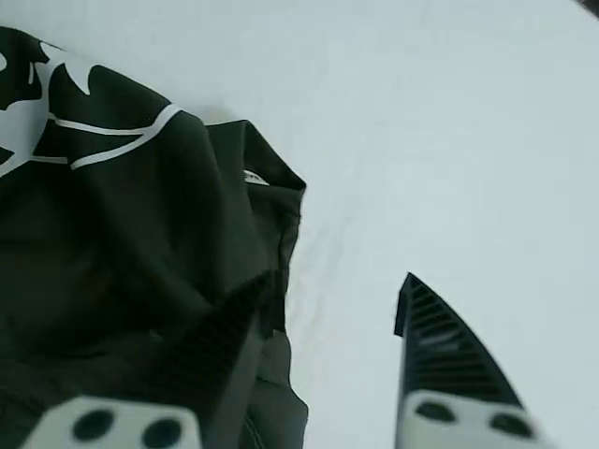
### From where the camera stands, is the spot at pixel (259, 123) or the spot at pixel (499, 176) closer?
spot at pixel (259, 123)

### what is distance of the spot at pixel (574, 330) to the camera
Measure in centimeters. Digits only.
29.9

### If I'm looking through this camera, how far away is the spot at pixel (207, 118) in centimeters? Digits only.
22.3

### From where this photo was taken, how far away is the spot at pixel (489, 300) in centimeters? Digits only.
27.5

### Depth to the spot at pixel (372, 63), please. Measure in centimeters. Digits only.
26.3

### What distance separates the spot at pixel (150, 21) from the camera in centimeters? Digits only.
21.8

